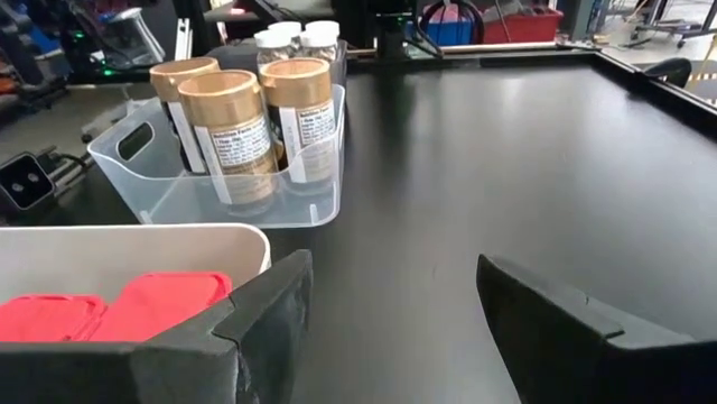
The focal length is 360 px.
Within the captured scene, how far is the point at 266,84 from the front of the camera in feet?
0.943

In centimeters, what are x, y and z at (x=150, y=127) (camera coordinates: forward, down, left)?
(35.5, -7.5, 21.4)

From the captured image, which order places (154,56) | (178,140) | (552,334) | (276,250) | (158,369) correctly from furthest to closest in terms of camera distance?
(154,56)
(178,140)
(276,250)
(552,334)
(158,369)

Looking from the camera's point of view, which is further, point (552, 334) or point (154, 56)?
point (154, 56)

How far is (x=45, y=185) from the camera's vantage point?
358mm

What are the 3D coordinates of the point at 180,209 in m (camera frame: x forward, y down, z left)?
(0.301, 0.004, 0.155)

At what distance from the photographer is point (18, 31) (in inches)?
21.04

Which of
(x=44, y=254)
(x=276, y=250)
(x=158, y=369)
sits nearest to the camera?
(x=158, y=369)

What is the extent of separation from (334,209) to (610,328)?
26.5cm

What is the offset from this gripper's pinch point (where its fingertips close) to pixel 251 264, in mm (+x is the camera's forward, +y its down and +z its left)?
(80, 13, 71)

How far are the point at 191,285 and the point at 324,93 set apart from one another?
19.6cm

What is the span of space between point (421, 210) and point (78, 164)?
15.52 inches

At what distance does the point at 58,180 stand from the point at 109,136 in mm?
154

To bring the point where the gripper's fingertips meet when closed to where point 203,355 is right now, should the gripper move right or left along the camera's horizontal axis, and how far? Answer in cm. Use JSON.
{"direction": "left", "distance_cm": 3.3}

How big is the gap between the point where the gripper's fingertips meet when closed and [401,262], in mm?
167

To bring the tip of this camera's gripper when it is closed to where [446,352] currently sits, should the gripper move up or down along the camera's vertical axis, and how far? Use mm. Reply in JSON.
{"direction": "down", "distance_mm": 68}

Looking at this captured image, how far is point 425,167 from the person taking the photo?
1.258 feet

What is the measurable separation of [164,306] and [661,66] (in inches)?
27.11

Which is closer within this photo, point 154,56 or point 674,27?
point 154,56

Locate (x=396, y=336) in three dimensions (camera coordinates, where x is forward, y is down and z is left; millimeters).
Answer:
(222, 81, -17)

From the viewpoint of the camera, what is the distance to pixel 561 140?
424 mm

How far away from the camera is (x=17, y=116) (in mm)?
570

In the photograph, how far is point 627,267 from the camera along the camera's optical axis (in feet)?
0.853

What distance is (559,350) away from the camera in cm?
7.0

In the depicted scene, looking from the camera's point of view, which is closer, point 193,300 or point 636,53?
point 193,300

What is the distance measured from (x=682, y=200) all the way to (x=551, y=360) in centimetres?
35.1

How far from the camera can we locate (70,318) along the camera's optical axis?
140 millimetres
